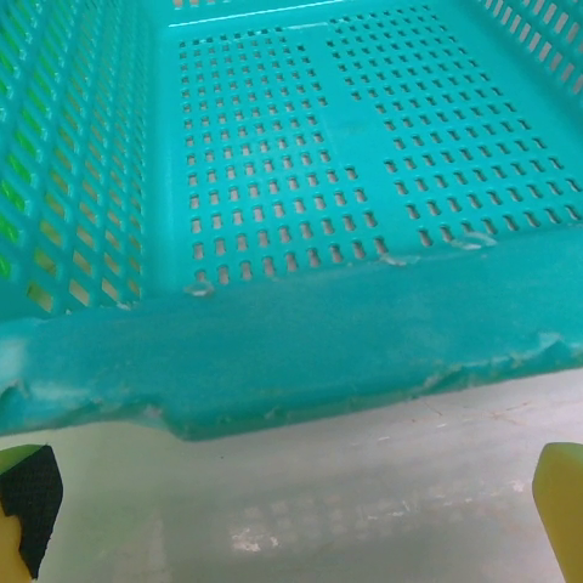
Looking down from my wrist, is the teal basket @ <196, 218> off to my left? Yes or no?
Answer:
Yes
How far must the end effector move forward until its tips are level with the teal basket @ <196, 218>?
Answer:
About 13.1 cm
